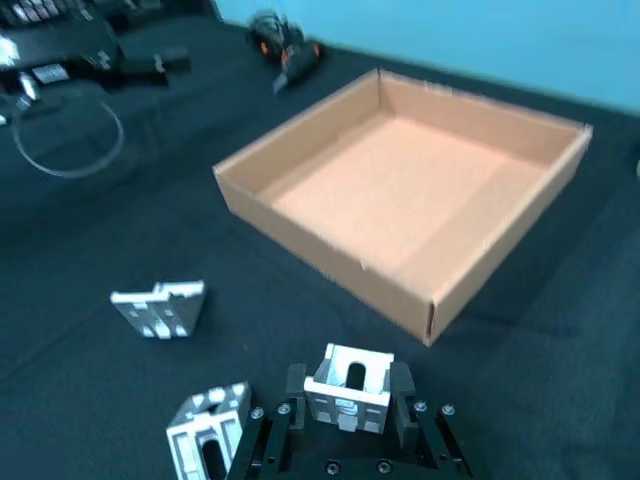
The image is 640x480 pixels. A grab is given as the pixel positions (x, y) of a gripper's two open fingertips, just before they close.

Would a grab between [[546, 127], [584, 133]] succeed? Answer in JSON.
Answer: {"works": false, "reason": "misses"}

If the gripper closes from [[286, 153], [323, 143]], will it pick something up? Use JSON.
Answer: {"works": false, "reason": "finger_hits_object"}

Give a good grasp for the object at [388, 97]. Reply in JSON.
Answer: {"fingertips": [[505, 215], [550, 228]]}

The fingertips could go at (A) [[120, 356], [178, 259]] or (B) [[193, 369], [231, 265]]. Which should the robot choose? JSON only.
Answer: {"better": "A", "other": "slips"}

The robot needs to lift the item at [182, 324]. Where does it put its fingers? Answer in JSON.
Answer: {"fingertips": [[112, 319], [222, 307]]}

